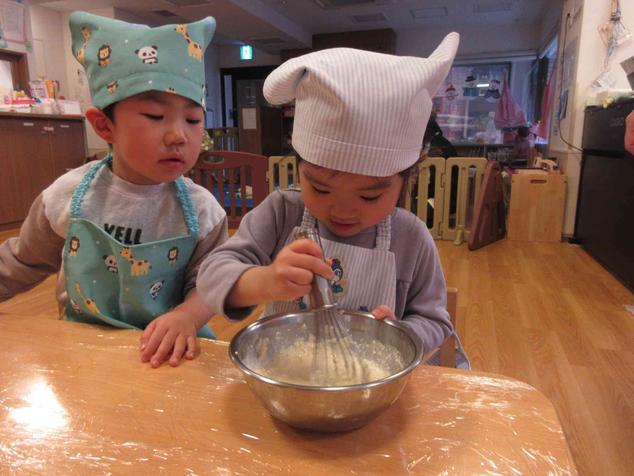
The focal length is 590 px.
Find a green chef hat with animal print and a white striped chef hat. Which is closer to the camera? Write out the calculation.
Green chef hat with animal print: at (141, 57), depth ≈ 93.2 cm
White striped chef hat: at (361, 104), depth ≈ 71.4 cm
Depths: 71.4 < 93.2
Answer: white striped chef hat
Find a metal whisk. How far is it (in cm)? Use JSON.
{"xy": [332, 335], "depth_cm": 73.2}
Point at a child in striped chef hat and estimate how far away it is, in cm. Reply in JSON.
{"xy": [345, 195], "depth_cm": 77.9}
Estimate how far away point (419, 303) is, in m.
0.949
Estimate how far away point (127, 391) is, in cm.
70.7
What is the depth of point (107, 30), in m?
0.961
